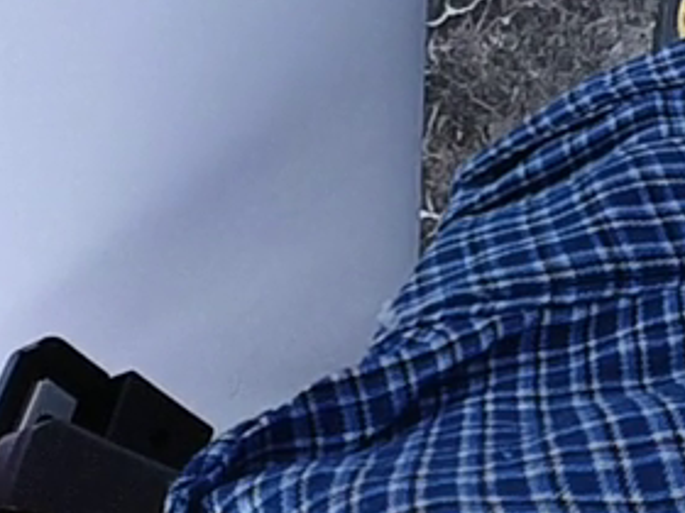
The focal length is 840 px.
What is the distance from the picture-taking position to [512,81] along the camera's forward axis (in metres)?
0.569

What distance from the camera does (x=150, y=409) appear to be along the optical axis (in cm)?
18.2

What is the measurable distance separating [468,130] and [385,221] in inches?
4.99

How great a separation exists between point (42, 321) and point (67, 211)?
8.9 cm

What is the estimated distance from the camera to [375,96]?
0.704m

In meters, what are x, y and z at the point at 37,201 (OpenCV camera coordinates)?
(-0.238, -0.037, 0.626)

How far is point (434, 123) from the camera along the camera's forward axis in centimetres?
68.3

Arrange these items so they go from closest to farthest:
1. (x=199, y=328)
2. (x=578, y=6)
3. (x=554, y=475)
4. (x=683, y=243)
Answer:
(x=554, y=475) → (x=683, y=243) → (x=578, y=6) → (x=199, y=328)

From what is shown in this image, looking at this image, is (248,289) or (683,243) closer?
(683,243)

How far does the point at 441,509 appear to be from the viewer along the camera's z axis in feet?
0.286

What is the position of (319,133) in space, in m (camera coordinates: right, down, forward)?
(-0.020, -0.102, 0.693)

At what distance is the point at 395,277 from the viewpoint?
0.731 meters

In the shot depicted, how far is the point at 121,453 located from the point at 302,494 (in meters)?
0.052

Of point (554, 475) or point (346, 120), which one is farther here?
point (346, 120)

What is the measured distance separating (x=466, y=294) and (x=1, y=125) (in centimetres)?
57.2

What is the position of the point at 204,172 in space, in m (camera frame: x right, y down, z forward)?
(-0.111, -0.066, 0.666)

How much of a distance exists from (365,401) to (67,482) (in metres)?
0.057

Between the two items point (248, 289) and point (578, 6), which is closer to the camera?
point (578, 6)

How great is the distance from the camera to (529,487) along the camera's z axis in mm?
87

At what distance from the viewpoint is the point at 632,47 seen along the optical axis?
44.8cm

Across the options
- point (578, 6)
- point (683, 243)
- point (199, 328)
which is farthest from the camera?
point (199, 328)

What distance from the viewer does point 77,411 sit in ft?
0.571
